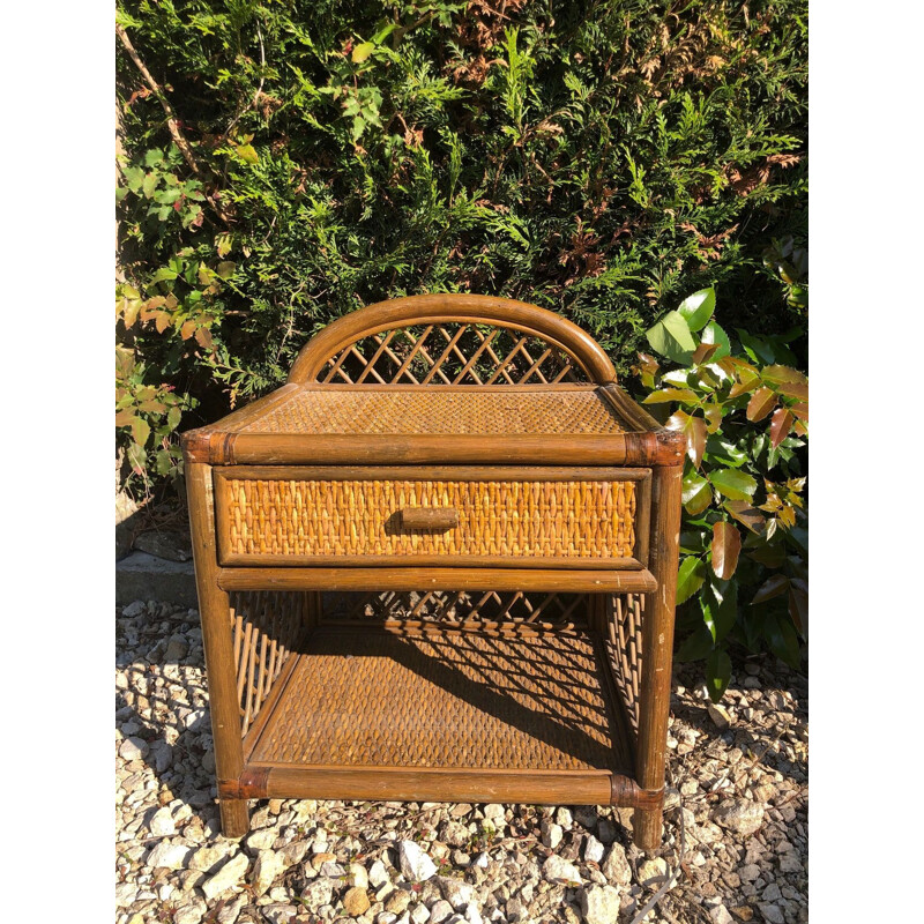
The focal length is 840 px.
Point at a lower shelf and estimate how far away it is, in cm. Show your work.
Pixel: (445, 716)
Edge pixels: (254, 723), (621, 716)
Size in pixels = √((621 − 254)² + (723 − 716)²) = 367 px
Physical size ≈ 40.7 cm
Distance from the camera = focal length × physical size / size in pixels = 840 × 40.7 / 367 = 93.2 cm
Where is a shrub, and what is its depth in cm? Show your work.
Pixel: (737, 482)
Edge pixels: (709, 288), (720, 697)
Size in pixels = √((720 − 709)² + (697 − 288)²) = 409 px
Physical size ≈ 49.8 cm
Distance from the camera = focal length × physical size / size in pixels = 840 × 49.8 / 409 = 102.3 cm
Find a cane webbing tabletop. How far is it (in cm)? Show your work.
Pixel: (437, 410)
Edge pixels: (225, 427), (613, 414)
Size in pixels = √((613 − 225)² + (427 − 414)²) = 388 px
Physical size ≈ 39.9 cm
Distance from the camera = focal length × physical size / size in pixels = 840 × 39.9 / 388 = 86.4 cm
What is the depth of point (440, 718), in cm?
92.8
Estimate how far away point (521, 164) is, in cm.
107.4
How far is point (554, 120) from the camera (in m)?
1.058
